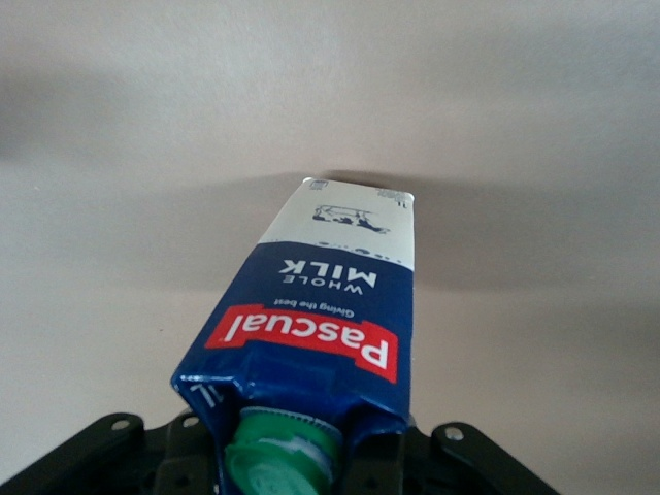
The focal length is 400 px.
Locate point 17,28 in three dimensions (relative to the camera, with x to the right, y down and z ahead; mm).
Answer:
(-219, -155, 276)

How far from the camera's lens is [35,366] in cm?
42.1

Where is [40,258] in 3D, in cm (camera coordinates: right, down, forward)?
(-26.5, 0.6, 35.9)

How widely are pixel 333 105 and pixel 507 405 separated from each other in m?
0.306

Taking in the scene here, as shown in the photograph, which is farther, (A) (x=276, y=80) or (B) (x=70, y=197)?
(B) (x=70, y=197)

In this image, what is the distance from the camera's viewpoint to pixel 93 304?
1.230ft

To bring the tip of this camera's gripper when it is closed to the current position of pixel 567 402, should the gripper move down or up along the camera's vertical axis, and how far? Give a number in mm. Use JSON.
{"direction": "down", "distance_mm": 74}

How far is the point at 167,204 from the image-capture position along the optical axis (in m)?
0.320

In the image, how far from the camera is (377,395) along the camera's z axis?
10.4 cm

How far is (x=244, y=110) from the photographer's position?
0.281 metres

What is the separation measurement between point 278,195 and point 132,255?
14.6 cm

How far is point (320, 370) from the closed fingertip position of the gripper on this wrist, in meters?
0.063

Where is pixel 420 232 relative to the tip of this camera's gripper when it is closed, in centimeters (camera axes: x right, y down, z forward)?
(7.6, -7.7, 14.0)

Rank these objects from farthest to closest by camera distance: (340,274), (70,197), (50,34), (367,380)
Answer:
(70,197) → (50,34) → (340,274) → (367,380)

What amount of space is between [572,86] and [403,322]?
0.699 feet

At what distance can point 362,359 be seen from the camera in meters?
0.114

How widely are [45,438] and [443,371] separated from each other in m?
0.470

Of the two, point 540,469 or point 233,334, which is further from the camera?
point 540,469

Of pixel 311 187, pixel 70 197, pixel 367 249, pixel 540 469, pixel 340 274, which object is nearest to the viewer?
pixel 340 274

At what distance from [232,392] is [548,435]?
379 millimetres

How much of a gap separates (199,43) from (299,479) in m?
0.270

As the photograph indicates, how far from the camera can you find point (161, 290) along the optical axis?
1.174 feet

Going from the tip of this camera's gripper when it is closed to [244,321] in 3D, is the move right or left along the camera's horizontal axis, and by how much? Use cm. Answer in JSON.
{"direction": "left", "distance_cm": 1.8}

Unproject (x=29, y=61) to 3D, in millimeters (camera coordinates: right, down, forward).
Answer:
(-218, -137, 284)

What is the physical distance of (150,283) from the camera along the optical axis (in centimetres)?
35.6

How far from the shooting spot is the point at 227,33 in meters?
0.261

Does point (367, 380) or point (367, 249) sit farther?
point (367, 249)
